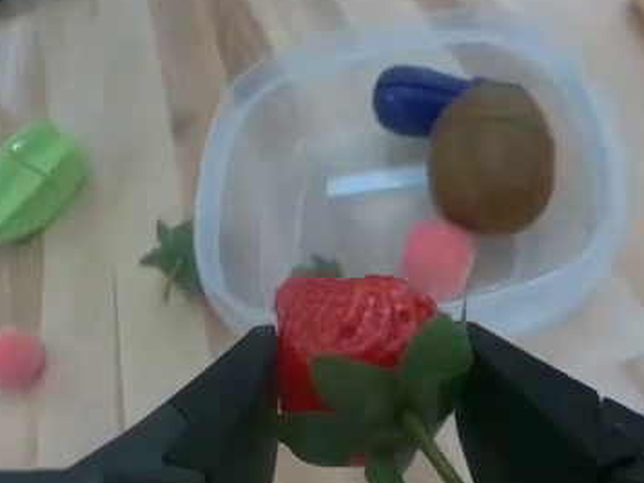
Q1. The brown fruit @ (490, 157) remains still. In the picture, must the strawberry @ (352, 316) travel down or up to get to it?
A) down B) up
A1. B

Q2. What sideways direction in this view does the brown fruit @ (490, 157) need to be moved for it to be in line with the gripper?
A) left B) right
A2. A

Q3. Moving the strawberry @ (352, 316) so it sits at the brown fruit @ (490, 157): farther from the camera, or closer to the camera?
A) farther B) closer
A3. A

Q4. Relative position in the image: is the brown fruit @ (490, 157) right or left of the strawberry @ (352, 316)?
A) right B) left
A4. A

